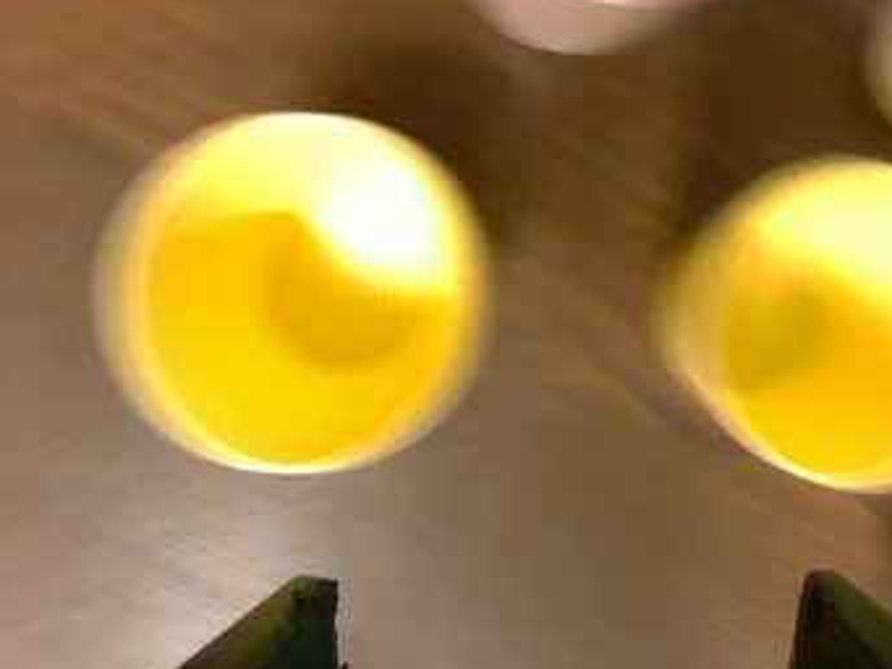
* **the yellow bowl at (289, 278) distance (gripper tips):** 0.19 meters
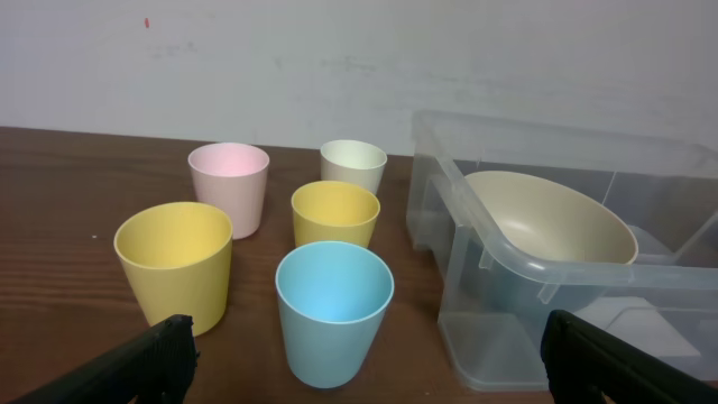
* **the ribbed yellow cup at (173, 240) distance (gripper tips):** 0.25 meters
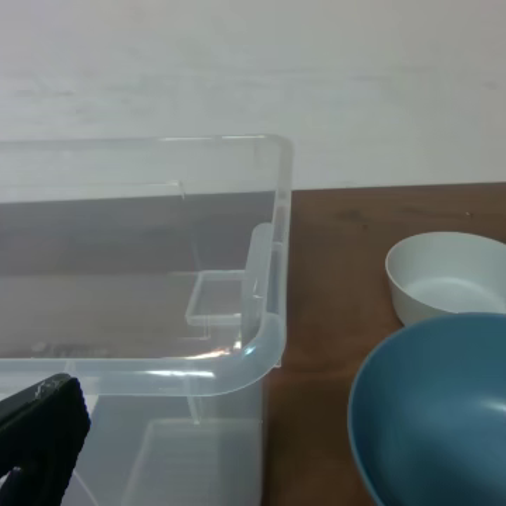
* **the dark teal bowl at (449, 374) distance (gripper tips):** 0.22 meters
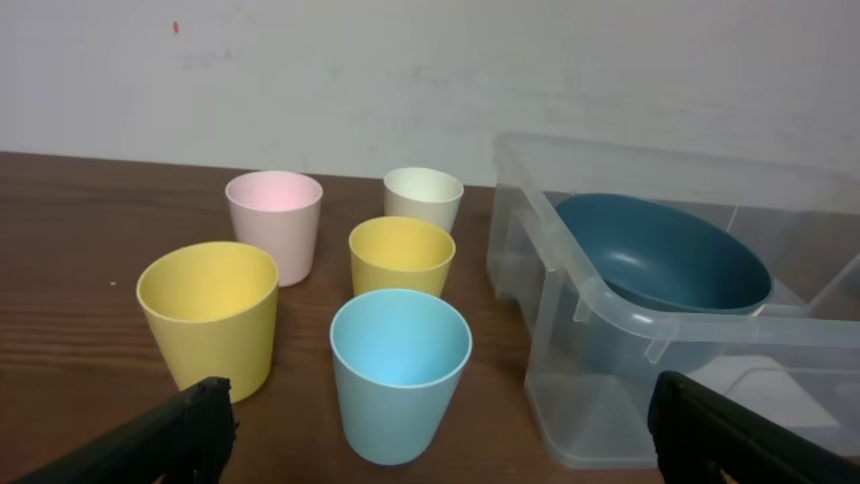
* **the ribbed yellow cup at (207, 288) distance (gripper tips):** 0.25 meters
